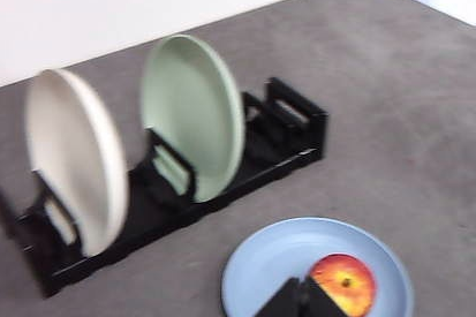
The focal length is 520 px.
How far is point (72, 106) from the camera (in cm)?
56.0
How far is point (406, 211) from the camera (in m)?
0.673
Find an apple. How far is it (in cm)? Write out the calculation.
Pixel: (341, 274)
Edge pixels: (325, 257), (370, 305)
Apparent size = sqrt((370 - 325)^2 + (305 - 257)^2) = 66 px
Actual size: about 7.2 cm
Distance = focal length * actual size / apparent size = 520 * 7.2 / 66 = 56.7 cm
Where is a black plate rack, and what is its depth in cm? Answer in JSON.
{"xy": [285, 125], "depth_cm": 70.8}
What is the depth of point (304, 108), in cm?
70.2
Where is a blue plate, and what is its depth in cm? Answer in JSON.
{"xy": [282, 251], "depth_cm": 60.6}
